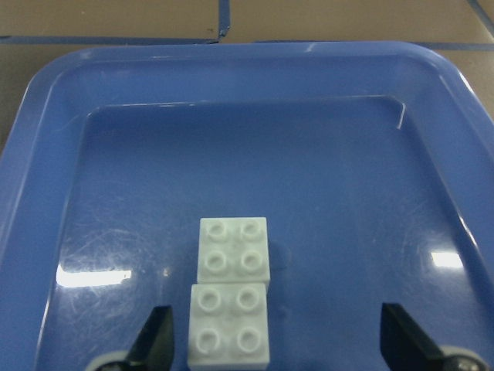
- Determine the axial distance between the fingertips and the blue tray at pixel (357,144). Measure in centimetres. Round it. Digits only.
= 8
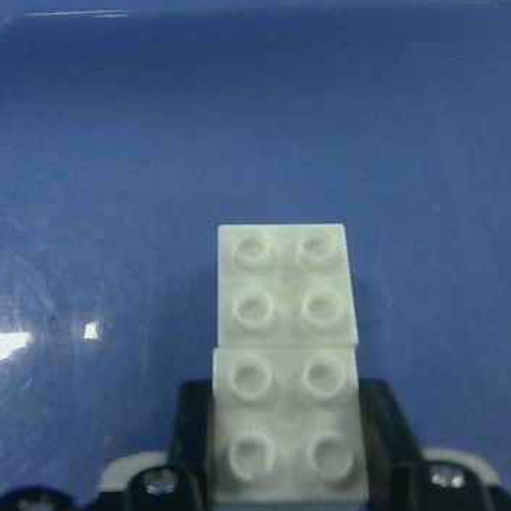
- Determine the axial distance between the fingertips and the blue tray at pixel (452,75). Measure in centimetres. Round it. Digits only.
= 8
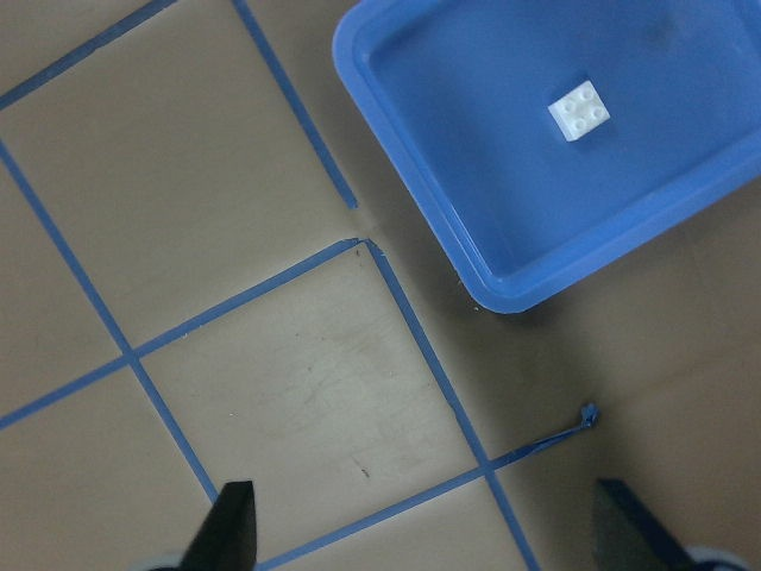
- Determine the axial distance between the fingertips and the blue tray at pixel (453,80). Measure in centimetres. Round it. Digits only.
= 32
